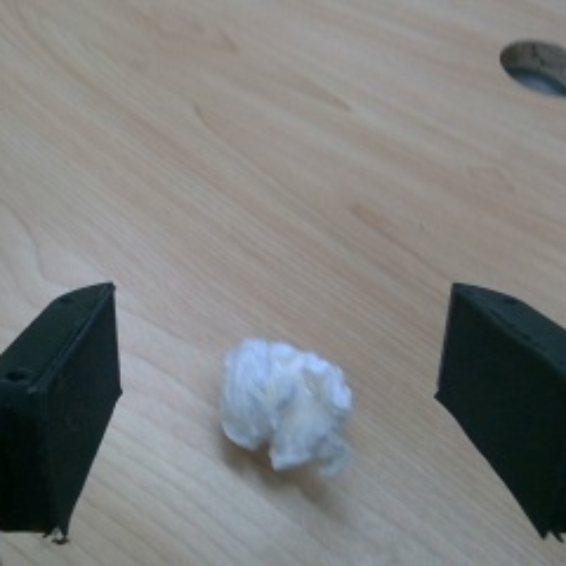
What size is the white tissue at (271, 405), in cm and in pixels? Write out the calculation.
Real size ≈ 3.6 cm
Endpoints: (222, 402), (349, 412)
Size in pixels = √((349 − 222)² + (412 − 402)²) = 127 px
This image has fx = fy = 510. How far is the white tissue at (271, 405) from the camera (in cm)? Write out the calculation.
Distance from the camera = focal length × real size / size in pixels = 510 × 3.6 / 127 = 14.5 cm
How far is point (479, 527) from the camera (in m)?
0.15
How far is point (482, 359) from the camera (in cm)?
8.8
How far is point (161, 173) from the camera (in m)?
0.23
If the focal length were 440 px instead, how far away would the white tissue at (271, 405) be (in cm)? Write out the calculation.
Distance from the camera = focal length × real size / size in pixels = 440 × 3.6 / 127 = 12.5 cm
